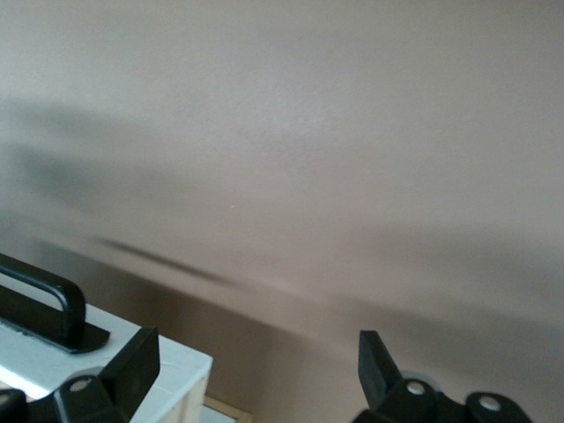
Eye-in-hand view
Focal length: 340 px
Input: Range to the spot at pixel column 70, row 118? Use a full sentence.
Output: The image puts the spot at pixel column 70, row 118 at a depth of 39 cm.
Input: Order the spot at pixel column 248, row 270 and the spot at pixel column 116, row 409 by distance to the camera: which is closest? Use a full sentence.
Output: Of the spot at pixel column 116, row 409 and the spot at pixel column 248, row 270, the one nearer the lens is the spot at pixel column 116, row 409.
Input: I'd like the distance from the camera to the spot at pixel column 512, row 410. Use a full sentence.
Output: The distance from the camera to the spot at pixel column 512, row 410 is 9 cm.
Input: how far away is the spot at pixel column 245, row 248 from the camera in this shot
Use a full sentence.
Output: Seen from the camera, the spot at pixel column 245, row 248 lies at a depth of 34 cm.
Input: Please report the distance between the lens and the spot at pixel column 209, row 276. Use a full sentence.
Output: Looking through the camera, the spot at pixel column 209, row 276 is about 36 cm away.
